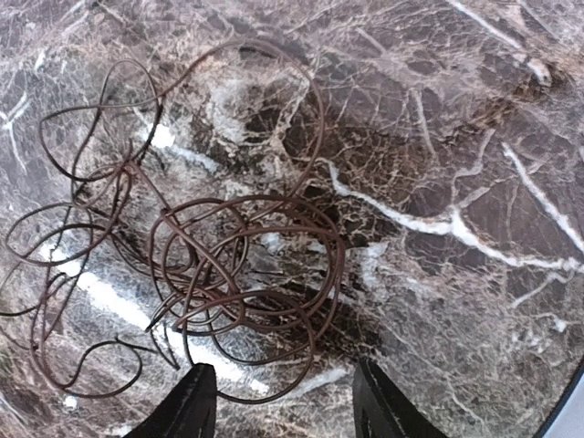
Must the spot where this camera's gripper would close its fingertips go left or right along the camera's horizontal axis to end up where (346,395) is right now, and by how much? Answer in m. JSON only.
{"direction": "right", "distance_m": 0.029}

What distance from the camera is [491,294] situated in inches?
4.70

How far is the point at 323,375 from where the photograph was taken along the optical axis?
12.8 cm

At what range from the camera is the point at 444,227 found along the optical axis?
12.2cm

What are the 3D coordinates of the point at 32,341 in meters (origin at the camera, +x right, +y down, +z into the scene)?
(-0.164, 0.080, 0.148)

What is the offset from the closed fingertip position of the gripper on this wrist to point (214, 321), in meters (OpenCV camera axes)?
(-0.031, -0.006, 0.040)

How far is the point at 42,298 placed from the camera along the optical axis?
146 millimetres

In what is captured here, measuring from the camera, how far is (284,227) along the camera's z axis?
0.130 m

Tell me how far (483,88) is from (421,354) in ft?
0.418

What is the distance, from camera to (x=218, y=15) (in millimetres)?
133

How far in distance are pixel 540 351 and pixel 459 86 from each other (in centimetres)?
14.2

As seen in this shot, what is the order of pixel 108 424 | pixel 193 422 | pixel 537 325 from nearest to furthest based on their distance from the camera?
1. pixel 193 422
2. pixel 537 325
3. pixel 108 424

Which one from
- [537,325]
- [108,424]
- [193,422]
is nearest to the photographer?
[193,422]

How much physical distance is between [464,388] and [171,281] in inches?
5.93

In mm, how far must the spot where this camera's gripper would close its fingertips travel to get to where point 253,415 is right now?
60

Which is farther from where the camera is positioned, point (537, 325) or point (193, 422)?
point (537, 325)

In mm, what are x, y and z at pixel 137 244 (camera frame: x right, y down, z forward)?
(-69, 12, 138)

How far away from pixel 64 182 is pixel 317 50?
0.486ft

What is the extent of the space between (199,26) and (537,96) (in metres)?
0.177

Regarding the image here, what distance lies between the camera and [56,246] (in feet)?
0.472

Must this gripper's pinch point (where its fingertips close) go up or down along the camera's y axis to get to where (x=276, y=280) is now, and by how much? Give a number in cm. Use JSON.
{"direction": "up", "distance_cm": 2.6}

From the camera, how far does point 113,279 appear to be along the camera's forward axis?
0.457 feet

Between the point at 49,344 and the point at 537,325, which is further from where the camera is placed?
the point at 49,344

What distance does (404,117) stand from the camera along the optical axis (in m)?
0.124

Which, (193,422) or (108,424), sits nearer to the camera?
(193,422)

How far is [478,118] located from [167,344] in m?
0.182

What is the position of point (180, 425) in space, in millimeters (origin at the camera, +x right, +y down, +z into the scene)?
(-25, 50, 62)
